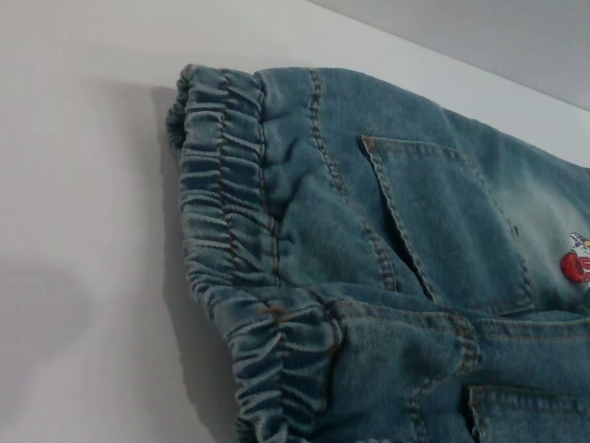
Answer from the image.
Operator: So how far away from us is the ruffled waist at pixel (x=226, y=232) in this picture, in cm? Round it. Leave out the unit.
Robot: 23
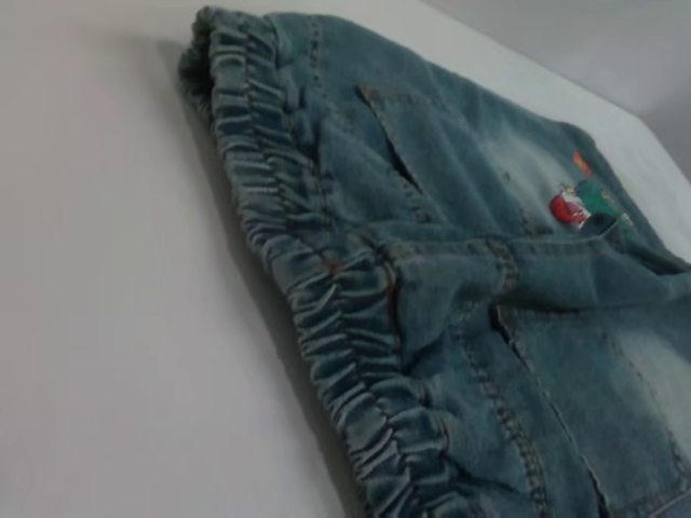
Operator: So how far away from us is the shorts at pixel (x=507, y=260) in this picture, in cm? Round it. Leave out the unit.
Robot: 30
